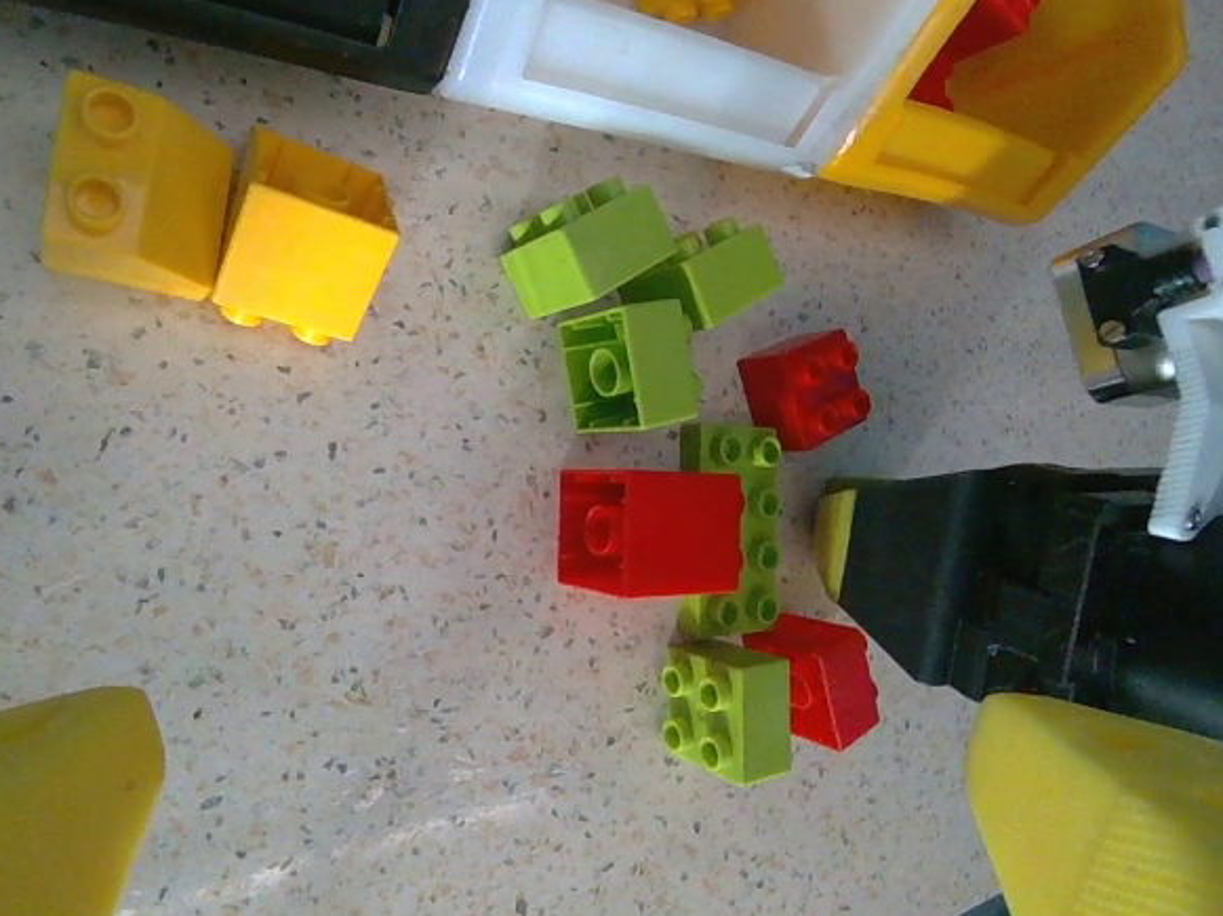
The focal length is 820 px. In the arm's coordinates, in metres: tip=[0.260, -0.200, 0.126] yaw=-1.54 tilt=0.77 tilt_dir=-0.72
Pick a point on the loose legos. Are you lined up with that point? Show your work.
Loose legos: at (689, 455)
Where the gripper would land if lowered straight down: (290, 608)
Error right in the picture: about 0.115 m
Error up in the picture: about 0.036 m
Picture right, in the arm's axes = (cos(yaw), sin(yaw)) = (cos(-1.54), sin(-1.54)) = (0.031, -1.000)
Picture up, in the arm's axes = (-sin(yaw), cos(yaw)) = (1.000, 0.031)
Move = error right * picture right + error up * picture up = 0.115 * (0.031, -1.000) + 0.036 * (1.000, 0.031) = (0.040, -0.114) m
Target = tip + move = (0.260, -0.200) + (0.040, -0.114) = (0.300, -0.314) m
Distance to move = sqrt(0.040^2 + (-0.114)^2) = 0.121 m
Lined up (within 0.02 m)? 0.121 >= 0.02, so no
